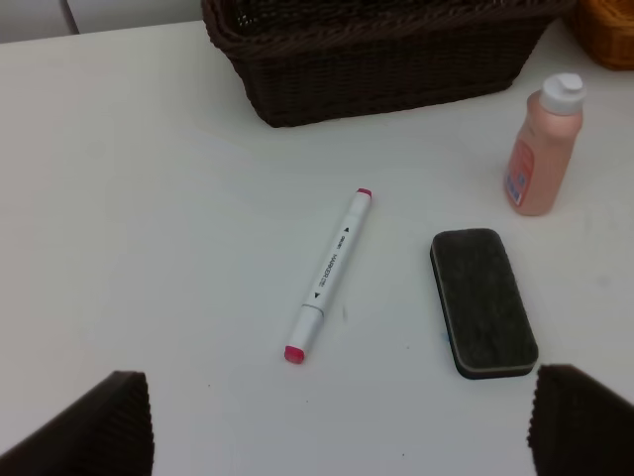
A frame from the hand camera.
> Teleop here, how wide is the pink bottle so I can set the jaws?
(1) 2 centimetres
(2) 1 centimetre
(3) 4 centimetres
3
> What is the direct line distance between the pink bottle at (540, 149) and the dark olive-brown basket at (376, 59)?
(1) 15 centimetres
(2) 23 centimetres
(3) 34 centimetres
1
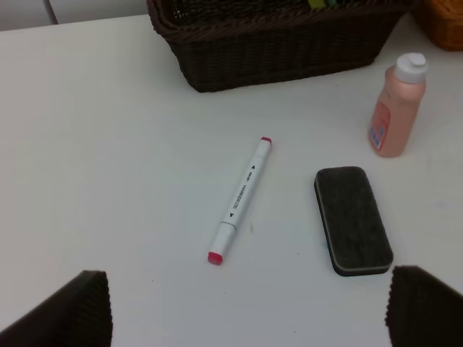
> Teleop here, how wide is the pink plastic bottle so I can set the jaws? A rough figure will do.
4 centimetres
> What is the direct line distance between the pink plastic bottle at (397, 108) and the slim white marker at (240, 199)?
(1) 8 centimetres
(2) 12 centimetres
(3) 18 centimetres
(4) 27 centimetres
3
